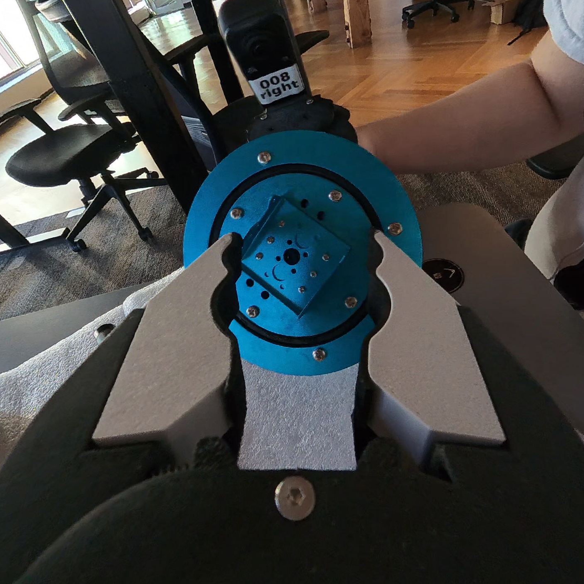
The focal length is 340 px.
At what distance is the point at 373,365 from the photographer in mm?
76

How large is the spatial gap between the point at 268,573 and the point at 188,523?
0.51 inches

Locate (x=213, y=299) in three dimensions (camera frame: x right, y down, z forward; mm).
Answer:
(-22, 1, 97)

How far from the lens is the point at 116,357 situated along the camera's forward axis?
0.081m

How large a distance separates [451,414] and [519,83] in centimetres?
36.7

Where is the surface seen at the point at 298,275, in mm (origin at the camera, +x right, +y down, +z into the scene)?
(3, -8, 146)

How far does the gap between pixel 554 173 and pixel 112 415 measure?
544 millimetres

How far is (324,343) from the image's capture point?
15.1 centimetres

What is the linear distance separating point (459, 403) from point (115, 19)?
640mm

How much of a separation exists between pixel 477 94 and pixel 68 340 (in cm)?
43.1

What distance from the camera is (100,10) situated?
1.482ft

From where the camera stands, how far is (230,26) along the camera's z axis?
0.200 meters

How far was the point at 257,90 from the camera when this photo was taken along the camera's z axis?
25.4cm

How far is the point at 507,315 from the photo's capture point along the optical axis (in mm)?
209

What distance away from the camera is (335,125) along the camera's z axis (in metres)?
0.248

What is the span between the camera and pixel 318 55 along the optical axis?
3098 mm

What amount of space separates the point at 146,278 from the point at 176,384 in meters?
1.543

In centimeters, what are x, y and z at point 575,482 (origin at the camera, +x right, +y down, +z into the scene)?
(4.7, 3.1, 5.6)
